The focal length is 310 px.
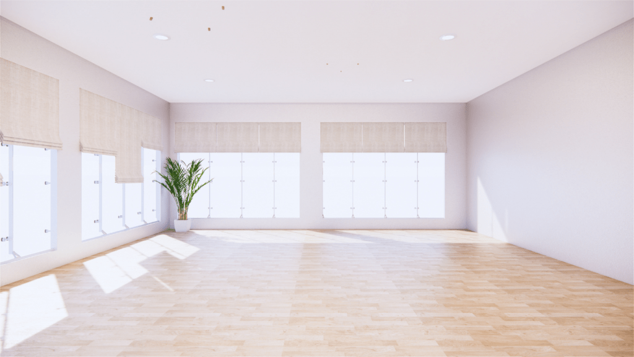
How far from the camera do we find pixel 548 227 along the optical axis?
16.9 feet

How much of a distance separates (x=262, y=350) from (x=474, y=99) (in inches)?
294

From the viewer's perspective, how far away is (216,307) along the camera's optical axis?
10.4 ft

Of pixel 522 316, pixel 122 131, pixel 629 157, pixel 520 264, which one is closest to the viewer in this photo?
pixel 522 316

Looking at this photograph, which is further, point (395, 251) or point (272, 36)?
point (395, 251)

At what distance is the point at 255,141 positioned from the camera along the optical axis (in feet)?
26.0

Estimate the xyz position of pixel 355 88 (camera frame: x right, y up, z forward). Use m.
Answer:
(0.82, 1.90, 6.56)

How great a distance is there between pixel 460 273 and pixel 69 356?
14.1 ft

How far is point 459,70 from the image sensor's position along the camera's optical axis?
5480 millimetres

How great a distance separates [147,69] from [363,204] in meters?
5.61

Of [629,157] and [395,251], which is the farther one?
[395,251]

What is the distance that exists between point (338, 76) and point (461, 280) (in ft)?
12.9

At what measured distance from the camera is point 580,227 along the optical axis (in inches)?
177

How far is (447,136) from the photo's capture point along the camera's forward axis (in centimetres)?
797

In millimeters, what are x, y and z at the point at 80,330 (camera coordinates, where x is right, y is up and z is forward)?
(-2048, -1309, 2674)

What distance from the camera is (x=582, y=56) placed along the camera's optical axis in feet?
14.5

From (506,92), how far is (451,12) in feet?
11.7

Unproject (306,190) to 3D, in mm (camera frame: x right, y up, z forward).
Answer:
(-278, -310, 7930)

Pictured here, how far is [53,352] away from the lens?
7.69ft

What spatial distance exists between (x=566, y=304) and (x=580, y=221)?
187 centimetres

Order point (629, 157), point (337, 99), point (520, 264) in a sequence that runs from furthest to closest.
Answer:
point (337, 99)
point (520, 264)
point (629, 157)

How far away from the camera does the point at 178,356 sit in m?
2.29

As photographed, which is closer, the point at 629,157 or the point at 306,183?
the point at 629,157
